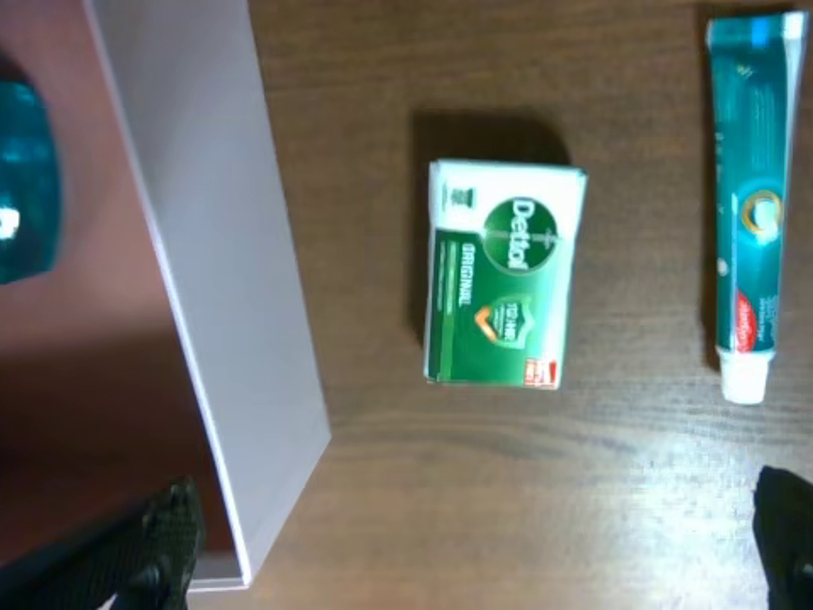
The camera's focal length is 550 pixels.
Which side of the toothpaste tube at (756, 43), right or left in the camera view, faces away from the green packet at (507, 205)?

right

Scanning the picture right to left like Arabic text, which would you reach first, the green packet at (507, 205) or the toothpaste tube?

the toothpaste tube

